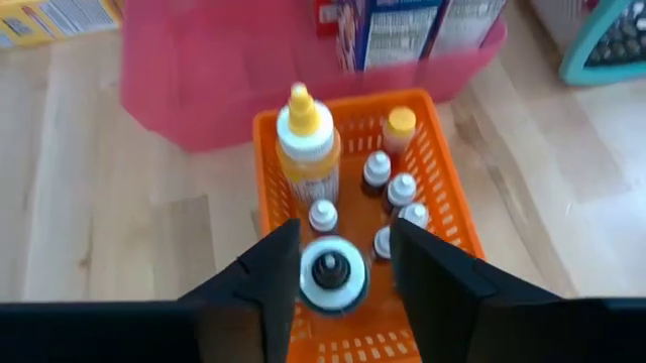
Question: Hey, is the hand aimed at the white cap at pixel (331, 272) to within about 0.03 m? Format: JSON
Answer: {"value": false}

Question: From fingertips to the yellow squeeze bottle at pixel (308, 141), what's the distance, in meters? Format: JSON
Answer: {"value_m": 0.058}

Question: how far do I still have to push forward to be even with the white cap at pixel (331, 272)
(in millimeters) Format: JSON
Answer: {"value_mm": 40}

